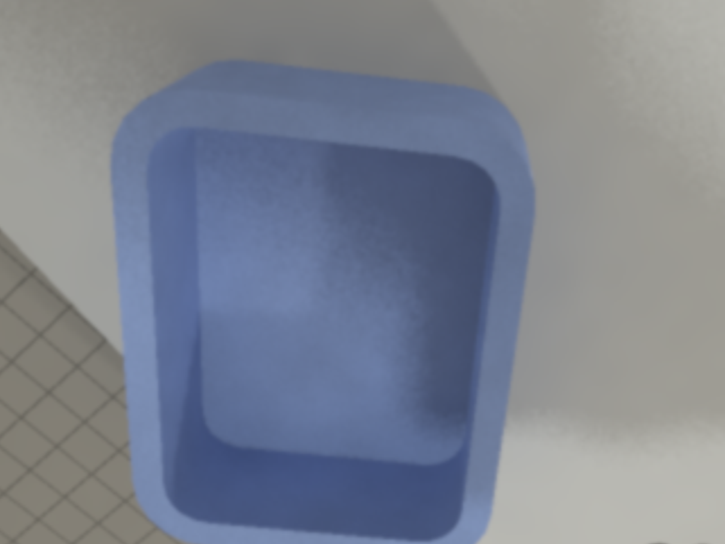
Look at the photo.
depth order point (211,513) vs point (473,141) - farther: point (211,513)
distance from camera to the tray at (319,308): 22 centimetres
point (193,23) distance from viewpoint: 20 centimetres
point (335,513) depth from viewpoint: 21 centimetres
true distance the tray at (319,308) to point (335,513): 5 centimetres
